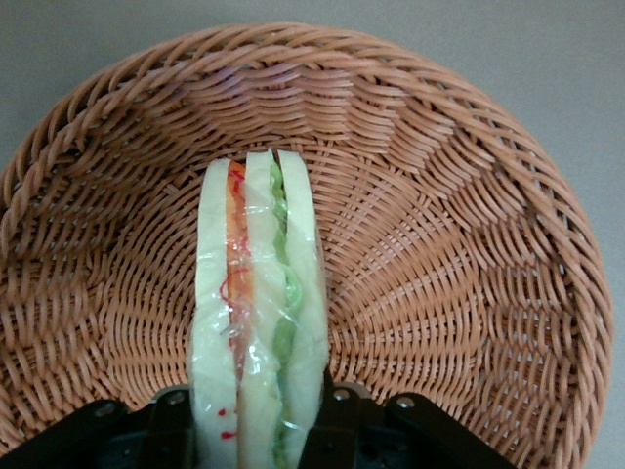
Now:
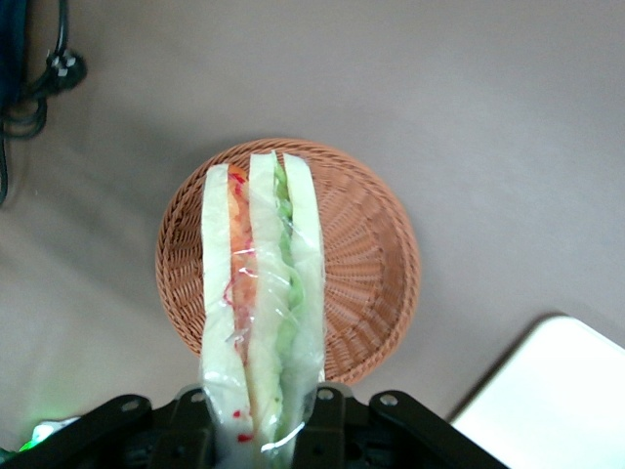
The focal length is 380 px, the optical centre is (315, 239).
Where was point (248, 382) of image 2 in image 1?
moved
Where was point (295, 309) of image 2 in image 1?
moved
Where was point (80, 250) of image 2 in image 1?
out of view
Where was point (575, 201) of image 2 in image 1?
out of view
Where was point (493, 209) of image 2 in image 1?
out of view
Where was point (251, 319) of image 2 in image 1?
moved
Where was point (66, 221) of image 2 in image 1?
out of view
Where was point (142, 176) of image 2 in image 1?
[35, 26]
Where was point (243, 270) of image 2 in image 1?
moved
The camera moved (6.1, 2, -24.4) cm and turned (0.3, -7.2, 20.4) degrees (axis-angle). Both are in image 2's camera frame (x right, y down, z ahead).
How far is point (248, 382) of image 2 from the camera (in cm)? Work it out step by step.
In image 1: it moved, so can't triangulate
Depth ≈ 11.4 cm
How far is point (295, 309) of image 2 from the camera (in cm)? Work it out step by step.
In image 1: it moved, so can't triangulate
Depth ≈ 13.0 cm
